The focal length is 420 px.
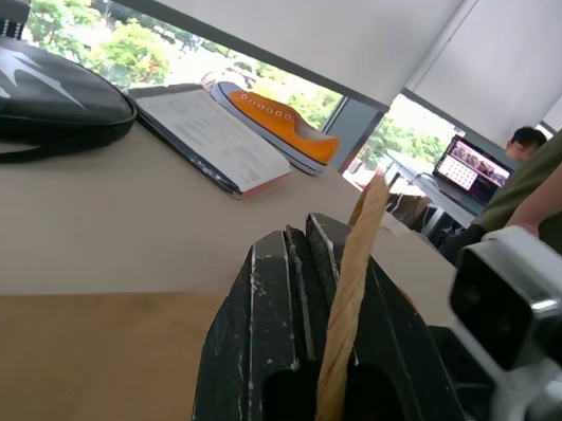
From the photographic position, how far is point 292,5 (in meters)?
0.98

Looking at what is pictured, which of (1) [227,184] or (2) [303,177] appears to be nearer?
(1) [227,184]

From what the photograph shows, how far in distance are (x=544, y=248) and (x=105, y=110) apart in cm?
44.0

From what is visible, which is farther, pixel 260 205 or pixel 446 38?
pixel 446 38

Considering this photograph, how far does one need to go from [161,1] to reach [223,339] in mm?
855

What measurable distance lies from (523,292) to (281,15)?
37.77 inches

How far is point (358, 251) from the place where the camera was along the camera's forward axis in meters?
0.07

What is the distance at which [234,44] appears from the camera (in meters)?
0.95

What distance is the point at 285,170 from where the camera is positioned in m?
0.62

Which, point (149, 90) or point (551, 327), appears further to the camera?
point (149, 90)

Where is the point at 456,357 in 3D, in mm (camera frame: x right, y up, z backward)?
(75, -63, -180)

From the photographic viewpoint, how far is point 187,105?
0.62 meters

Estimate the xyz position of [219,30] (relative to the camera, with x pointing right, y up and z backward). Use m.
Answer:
(-0.132, 0.390, -0.896)

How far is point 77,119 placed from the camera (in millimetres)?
416

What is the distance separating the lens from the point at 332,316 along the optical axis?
0.200 feet

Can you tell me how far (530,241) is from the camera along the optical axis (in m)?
0.17

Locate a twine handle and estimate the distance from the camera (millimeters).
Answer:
(350,287), 62 millimeters

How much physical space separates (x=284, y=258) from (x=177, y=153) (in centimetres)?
49.6
